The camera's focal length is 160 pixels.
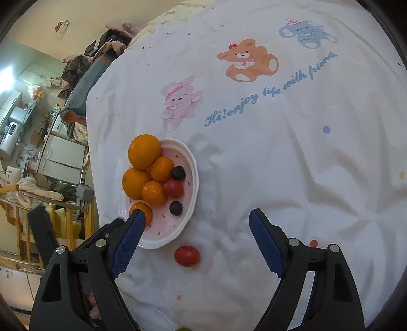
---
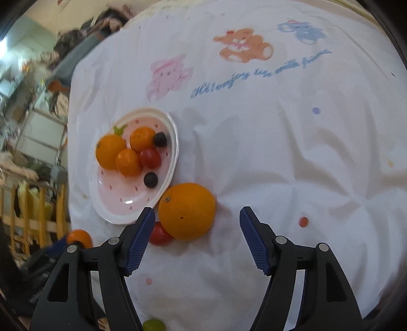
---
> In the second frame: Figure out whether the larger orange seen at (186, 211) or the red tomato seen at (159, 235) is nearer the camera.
It looks like the larger orange is nearer.
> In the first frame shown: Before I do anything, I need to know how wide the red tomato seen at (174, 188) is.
I'd estimate 0.033 m.
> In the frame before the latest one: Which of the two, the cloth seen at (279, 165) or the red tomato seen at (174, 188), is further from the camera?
I'd go with the red tomato.
